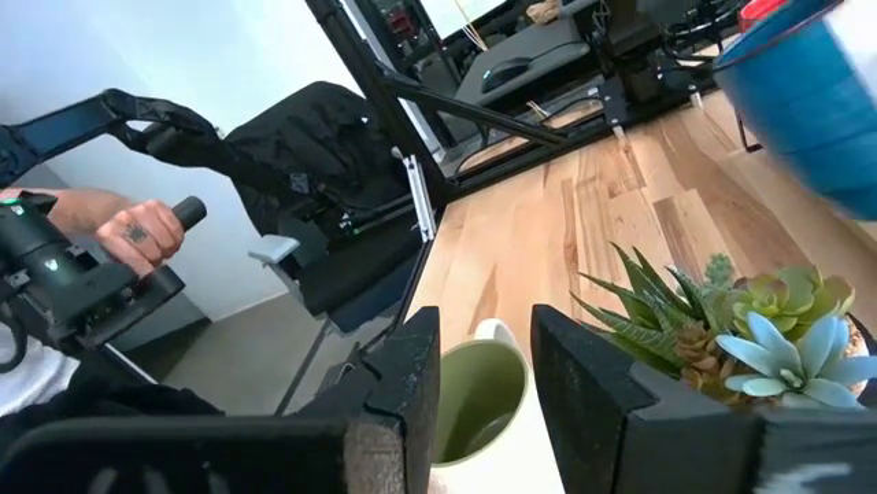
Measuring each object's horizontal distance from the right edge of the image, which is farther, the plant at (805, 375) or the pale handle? the pale handle
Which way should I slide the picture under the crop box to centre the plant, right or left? left
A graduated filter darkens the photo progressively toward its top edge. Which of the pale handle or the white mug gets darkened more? the pale handle
